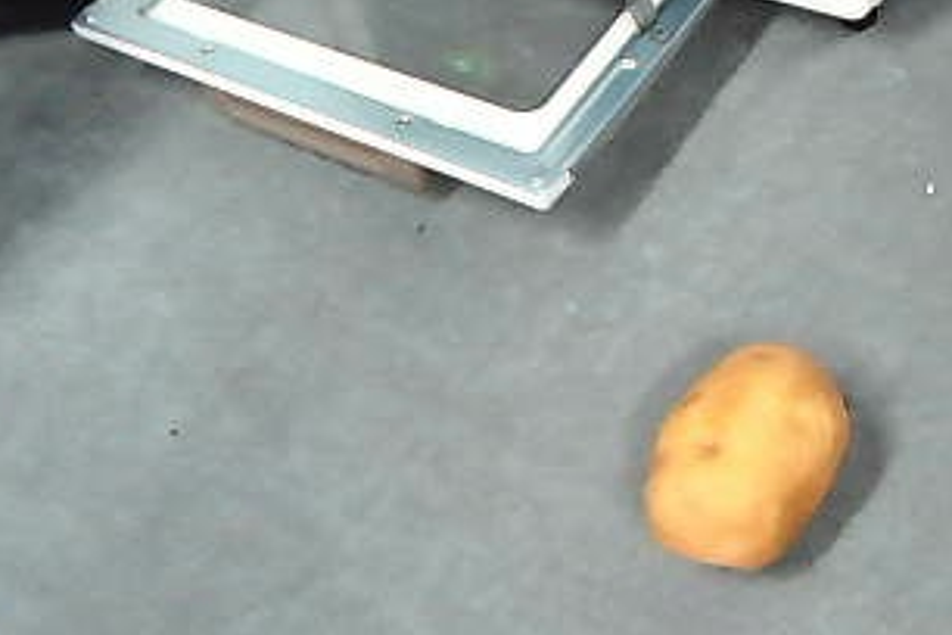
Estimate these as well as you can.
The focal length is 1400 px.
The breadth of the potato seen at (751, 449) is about 6.1cm.
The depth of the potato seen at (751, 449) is 48.1cm.
